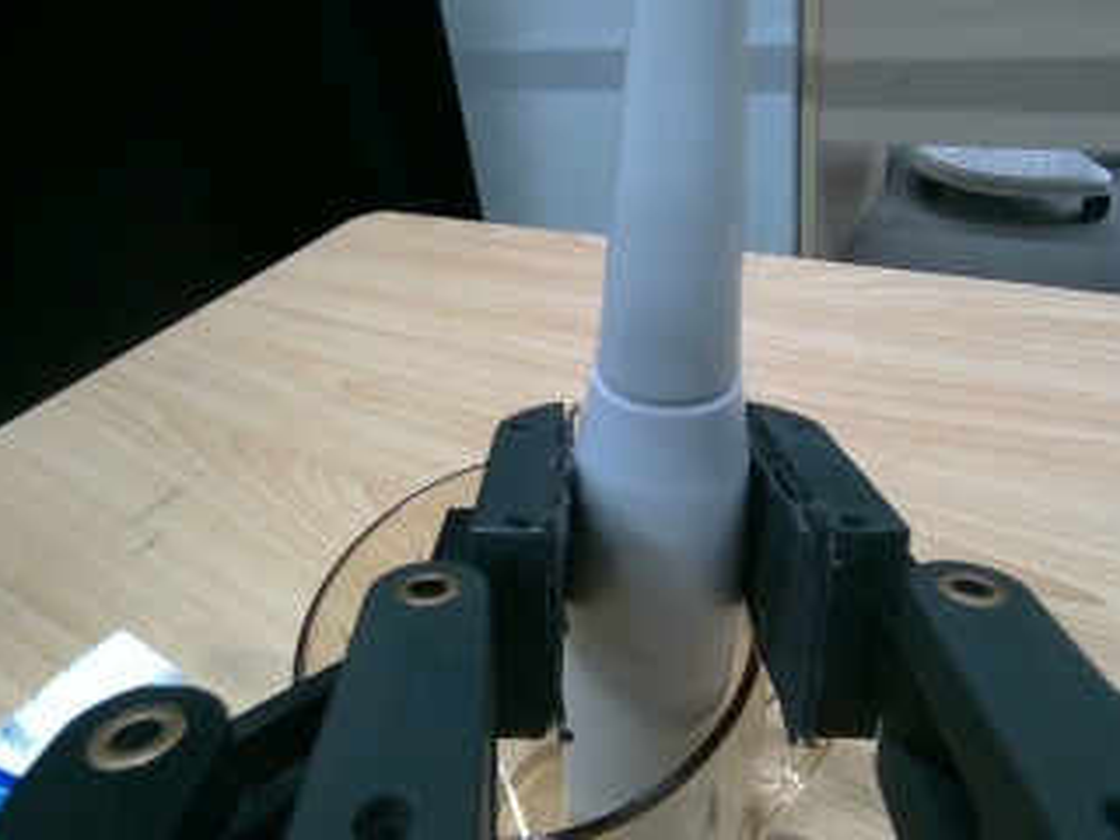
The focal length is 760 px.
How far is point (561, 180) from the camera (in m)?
1.54
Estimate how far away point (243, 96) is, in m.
1.30
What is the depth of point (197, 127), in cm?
125.1
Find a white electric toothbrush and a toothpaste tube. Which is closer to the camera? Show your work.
White electric toothbrush: pixel (663, 432), depth ≈ 8.6 cm
Toothpaste tube: pixel (120, 666), depth ≈ 20.8 cm
Depths: 8.6 < 20.8
Answer: white electric toothbrush
